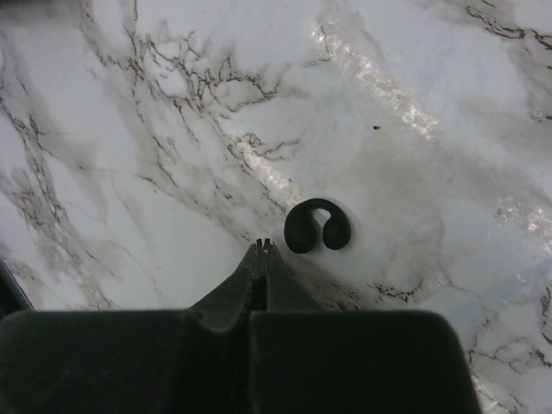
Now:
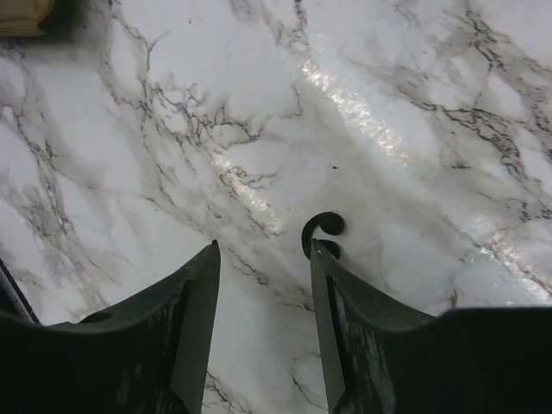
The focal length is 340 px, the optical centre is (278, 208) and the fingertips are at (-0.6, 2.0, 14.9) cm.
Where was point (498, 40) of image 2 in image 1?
out of view
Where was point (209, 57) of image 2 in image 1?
out of view
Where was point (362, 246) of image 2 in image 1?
[415, 230]
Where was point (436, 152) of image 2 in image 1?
[524, 98]
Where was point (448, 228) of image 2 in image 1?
[540, 202]
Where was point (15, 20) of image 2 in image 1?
out of view
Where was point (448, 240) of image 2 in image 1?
[540, 219]
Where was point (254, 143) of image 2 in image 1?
[269, 102]
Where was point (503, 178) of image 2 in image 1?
out of view
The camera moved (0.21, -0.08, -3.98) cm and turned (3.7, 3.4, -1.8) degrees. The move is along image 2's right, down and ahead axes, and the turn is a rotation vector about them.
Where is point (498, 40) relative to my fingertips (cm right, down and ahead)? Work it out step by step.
In image 1: out of view, so can't triangulate
Depth ≈ 15.0 cm
Right of the camera ≈ 9.9 cm
Down from the camera ≈ -7.6 cm
Offset = (right, down, depth) − fingertips = (9.9, -7.6, 15.0) − (-0.6, 2.0, 14.9) = (10.5, -9.6, 0.1) cm
Between the fingers? no
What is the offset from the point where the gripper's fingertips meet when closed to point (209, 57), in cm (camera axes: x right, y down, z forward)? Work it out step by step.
In image 1: out of view, so can't triangulate
Depth ≈ 20.0 cm
Right of the camera = (x − centre x) × depth / focal length = (209 − 278) × 20.0 / 340 = -4.1 cm
Down from the camera = (y − centre y) × depth / focal length = (57 − 208) × 20.0 / 340 = -8.9 cm
Offset = (right, down, depth) − fingertips = (-4.1, -8.9, 20.0) − (-0.6, 2.0, 14.9) = (-3.5, -10.9, 5.1) cm
Between the fingers? no
